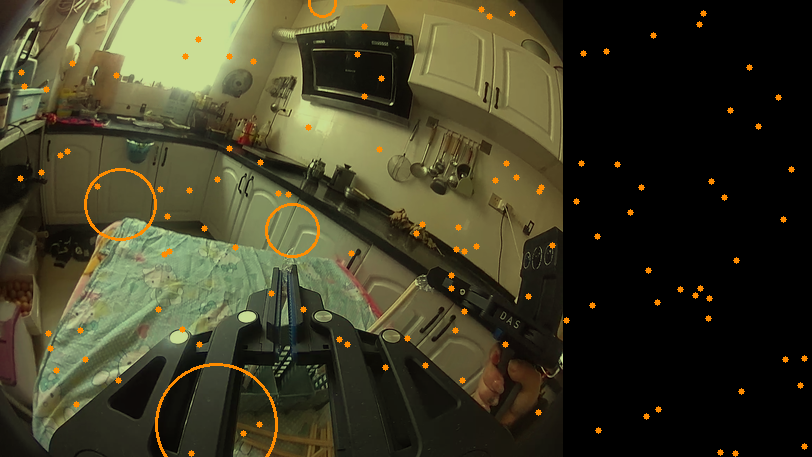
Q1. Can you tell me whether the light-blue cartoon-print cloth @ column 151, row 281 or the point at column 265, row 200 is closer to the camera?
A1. The light-blue cartoon-print cloth @ column 151, row 281.

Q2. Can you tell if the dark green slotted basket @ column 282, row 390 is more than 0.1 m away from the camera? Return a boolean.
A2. True

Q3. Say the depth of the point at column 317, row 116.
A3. Approx. 1.529 m.

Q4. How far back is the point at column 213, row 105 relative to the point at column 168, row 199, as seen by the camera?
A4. Approx. 0.262 m.

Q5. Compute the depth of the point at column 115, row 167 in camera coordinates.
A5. Approx. 1.001 m.

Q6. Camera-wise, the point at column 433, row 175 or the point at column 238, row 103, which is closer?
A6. The point at column 433, row 175.

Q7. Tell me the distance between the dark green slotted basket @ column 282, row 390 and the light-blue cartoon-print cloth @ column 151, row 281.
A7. Approx. 0.344 m.

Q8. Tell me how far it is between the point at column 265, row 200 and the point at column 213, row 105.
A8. Approx. 1.176 m.

